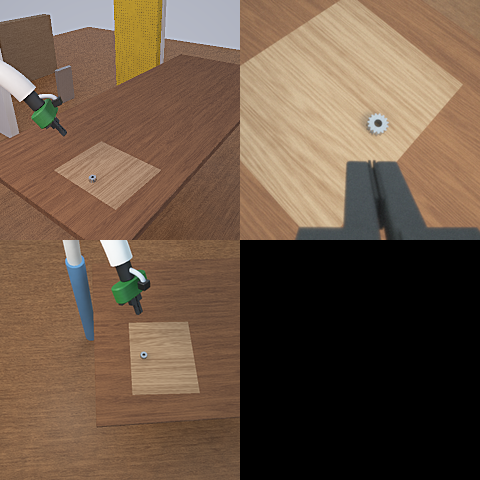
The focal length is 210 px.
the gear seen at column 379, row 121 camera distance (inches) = 11.2
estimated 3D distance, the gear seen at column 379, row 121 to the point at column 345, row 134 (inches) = 1.9
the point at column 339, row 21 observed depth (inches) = 13.7
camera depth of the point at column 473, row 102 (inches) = 12.8
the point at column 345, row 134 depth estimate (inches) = 11.0
